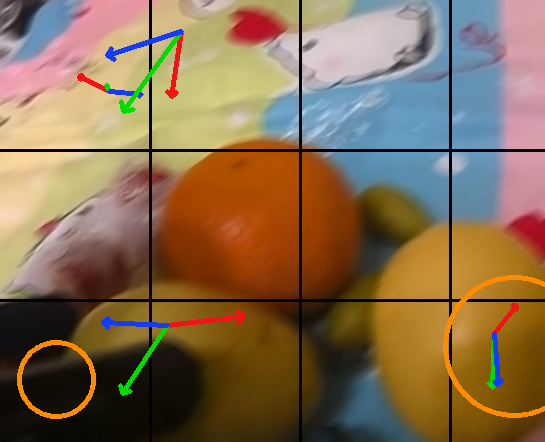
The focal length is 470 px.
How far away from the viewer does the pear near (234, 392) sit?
10.1 centimetres
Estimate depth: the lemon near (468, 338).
9.6 centimetres
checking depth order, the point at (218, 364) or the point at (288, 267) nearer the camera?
the point at (218, 364)
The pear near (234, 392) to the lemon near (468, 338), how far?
5.4 centimetres
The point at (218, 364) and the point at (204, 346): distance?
0.5 centimetres
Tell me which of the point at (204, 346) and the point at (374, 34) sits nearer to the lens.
the point at (204, 346)
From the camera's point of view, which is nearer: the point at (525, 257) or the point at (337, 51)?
the point at (525, 257)
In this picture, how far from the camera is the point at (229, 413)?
9.9 centimetres
